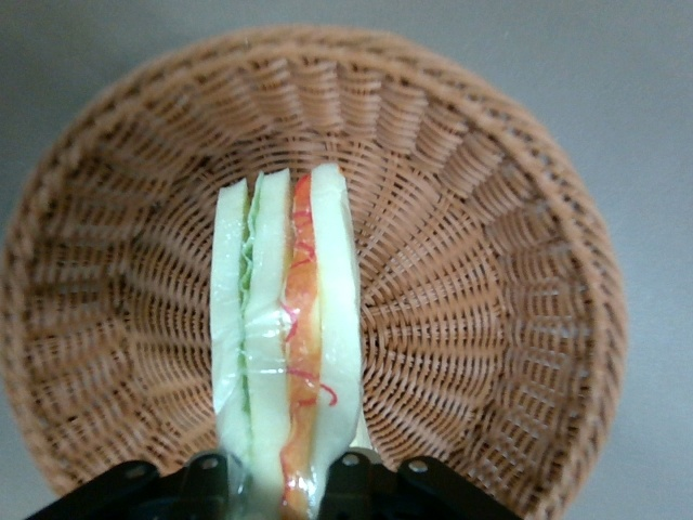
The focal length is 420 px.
Input: Checking: how far is point (x=107, y=368) from point (x=626, y=470), in m? Format: JSON
Output: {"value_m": 0.315}
Input: Which would the camera see as farther away: point (x=293, y=504) or point (x=573, y=379)? Format: JSON
Output: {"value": "point (x=573, y=379)"}
Input: Estimate the distance between the camera and point (x=107, y=368). Measure in m. Format: JSON
Output: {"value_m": 0.234}
Input: Which is nearer in depth, point (x=570, y=139) or point (x=626, y=470)? Format: JSON
Output: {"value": "point (x=570, y=139)"}
Input: I want to know how far point (x=498, y=466) is from the camera. Measure in m. Format: JSON
Output: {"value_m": 0.224}
Input: From where this photo was taken, how far away is point (x=637, y=436), in m? Format: JSON
Output: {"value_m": 0.254}
